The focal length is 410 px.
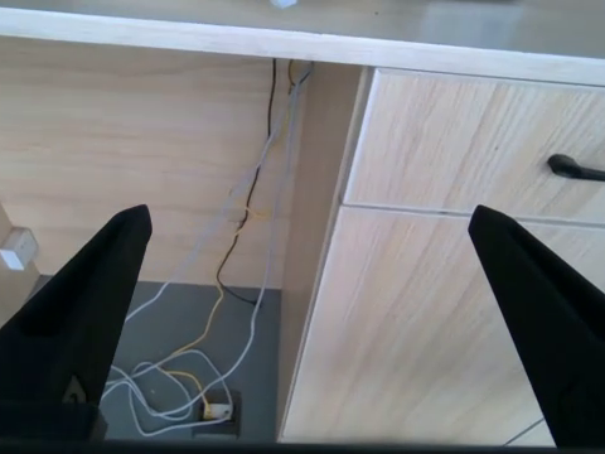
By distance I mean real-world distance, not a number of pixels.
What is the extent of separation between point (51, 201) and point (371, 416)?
957mm

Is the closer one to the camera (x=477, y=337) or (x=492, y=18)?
(x=492, y=18)

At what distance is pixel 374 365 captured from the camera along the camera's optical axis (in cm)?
62.6

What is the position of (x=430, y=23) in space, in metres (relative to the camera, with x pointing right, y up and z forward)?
(0.087, 0.138, 0.292)

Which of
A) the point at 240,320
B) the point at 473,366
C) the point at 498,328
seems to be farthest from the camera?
the point at 240,320

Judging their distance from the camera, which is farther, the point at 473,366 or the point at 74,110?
the point at 74,110

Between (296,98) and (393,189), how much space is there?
0.516 metres

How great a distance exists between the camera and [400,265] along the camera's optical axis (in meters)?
0.463

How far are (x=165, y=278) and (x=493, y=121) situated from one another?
1.175 metres

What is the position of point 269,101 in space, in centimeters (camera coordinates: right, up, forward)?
(-6.8, 26.2, 88.4)

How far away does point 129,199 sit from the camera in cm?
108.7

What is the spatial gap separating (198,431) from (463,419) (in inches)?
26.02

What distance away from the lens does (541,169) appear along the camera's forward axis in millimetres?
368

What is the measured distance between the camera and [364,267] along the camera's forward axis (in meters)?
0.470

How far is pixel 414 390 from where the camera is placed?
0.677 meters

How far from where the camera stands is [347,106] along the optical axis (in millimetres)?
388

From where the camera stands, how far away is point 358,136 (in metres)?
0.354

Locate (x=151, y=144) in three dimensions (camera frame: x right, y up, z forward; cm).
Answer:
(-35.0, 19.2, 97.2)

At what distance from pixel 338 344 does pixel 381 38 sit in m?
0.432

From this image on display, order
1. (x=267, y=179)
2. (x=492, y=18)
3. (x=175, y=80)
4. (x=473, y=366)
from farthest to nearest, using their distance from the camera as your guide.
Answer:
(x=267, y=179) → (x=175, y=80) → (x=473, y=366) → (x=492, y=18)

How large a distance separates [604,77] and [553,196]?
12.2 cm

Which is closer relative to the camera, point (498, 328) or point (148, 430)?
point (498, 328)

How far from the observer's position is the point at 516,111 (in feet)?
1.080
